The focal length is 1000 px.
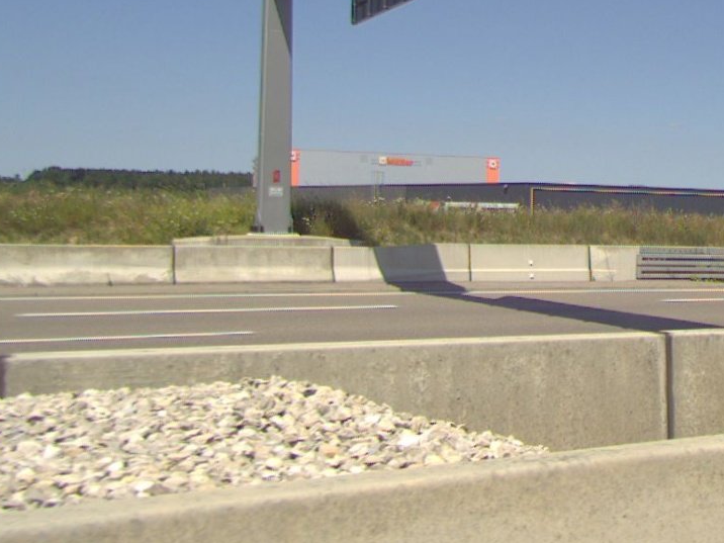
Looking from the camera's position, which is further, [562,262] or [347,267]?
[562,262]

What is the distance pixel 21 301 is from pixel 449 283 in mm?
8991

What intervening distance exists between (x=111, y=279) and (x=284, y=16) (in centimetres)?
781

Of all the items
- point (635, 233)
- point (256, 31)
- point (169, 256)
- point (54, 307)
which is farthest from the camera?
point (635, 233)

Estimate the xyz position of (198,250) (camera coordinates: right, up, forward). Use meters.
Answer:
(-3.47, 0.47, 23.28)

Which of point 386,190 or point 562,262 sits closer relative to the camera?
point 562,262

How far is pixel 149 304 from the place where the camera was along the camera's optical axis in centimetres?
1667

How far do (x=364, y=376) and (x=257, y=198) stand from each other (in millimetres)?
20923

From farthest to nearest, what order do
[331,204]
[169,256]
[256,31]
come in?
[331,204], [256,31], [169,256]

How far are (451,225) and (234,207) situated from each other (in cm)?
597

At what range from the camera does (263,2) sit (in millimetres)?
25488

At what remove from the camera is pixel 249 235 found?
82.9ft

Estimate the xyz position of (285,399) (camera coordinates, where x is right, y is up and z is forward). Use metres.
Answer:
(-0.27, -0.47, 4.00)

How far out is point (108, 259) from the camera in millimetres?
22681

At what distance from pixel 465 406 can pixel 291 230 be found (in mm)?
20342

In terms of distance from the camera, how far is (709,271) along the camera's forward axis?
89.8 ft

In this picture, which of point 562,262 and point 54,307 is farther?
point 562,262

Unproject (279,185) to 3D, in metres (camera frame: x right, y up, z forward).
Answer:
(-1.96, 2.07, 25.74)

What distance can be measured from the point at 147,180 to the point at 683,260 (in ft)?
47.4

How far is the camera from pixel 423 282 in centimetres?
2271

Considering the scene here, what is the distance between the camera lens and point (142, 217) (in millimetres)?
25212

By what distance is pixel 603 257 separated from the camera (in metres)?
26.3

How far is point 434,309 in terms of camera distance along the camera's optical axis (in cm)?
1582
